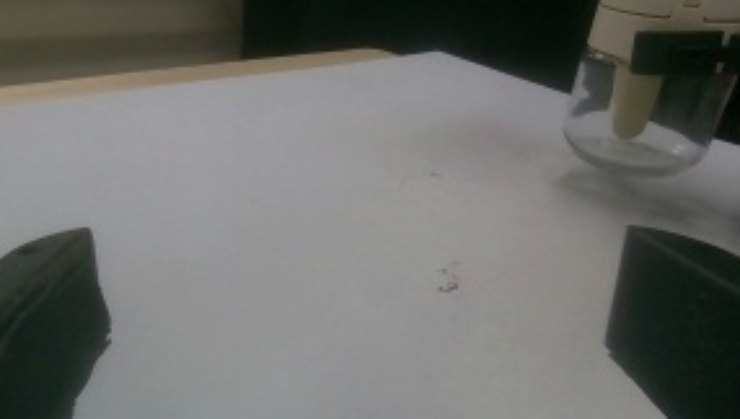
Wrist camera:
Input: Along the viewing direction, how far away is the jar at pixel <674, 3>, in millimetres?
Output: 331 millimetres
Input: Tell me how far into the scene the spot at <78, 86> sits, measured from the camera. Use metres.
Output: 0.471 metres
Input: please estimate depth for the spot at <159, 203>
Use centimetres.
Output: 28.9 centimetres
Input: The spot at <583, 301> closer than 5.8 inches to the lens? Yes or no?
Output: no
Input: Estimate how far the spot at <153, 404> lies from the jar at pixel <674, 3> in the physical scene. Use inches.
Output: 13.1 inches
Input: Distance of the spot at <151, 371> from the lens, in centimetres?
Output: 19.1 centimetres
